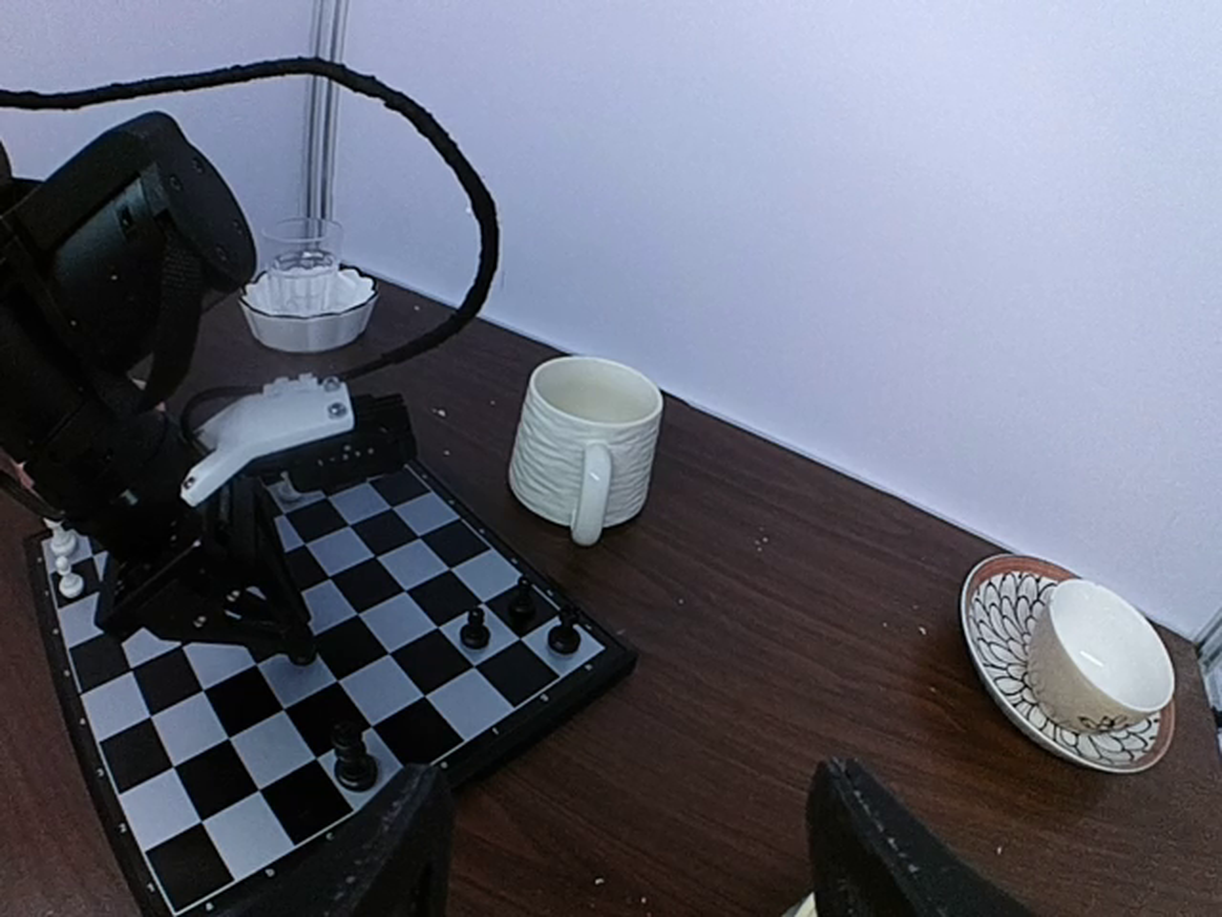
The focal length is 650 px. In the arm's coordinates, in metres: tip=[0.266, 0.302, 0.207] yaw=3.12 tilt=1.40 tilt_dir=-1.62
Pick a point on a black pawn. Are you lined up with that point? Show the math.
Black pawn: at (354, 763)
Where the gripper would land, going straight down: below the image
Gap right in the image: about -0.091 m
Gap up in the image: about 0.081 m
Image right, in the arm's axes = (cos(yaw), sin(yaw)) = (cos(3.12), sin(3.12)) = (-1.000, 0.022)
Image up, in the arm's axes = (-sin(yaw), cos(yaw)) = (-0.022, -1.000)
Move = gap right * image right + gap up * image up = -0.091 * (-1.000, 0.022) + 0.081 * (-0.022, -1.000) = (0.089, -0.083) m
Goal = tip + move = (0.266, 0.302) + (0.089, -0.083) = (0.355, 0.219) m
Distance to move = sqrt(0.089^2 + (-0.083)^2) = 0.122 m
Lined up (within 0.02 m)? 0.122 >= 0.02, so no
